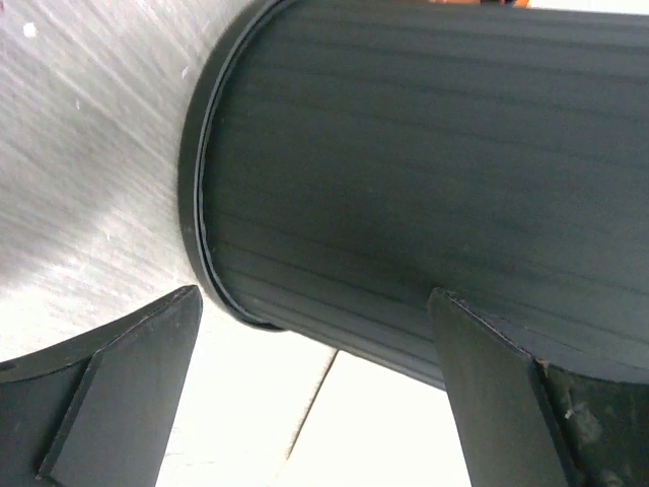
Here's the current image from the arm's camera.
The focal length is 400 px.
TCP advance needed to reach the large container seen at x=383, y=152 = 5.7 cm.
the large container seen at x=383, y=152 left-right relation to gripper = Right.
